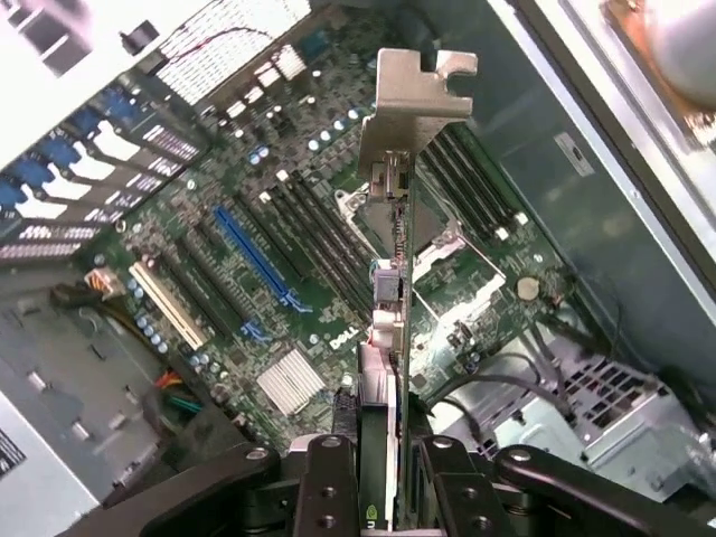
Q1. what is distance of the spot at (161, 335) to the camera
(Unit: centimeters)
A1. Looks like 37.3 cm.

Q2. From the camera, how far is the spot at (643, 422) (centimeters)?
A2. I'd say 30.9 cm.

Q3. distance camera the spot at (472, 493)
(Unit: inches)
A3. I'd estimate 3.2 in.

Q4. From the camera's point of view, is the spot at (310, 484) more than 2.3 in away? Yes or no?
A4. yes

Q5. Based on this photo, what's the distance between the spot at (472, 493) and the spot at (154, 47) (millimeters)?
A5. That's roughly 236 mm.

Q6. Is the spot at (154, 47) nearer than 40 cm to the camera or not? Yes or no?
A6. yes

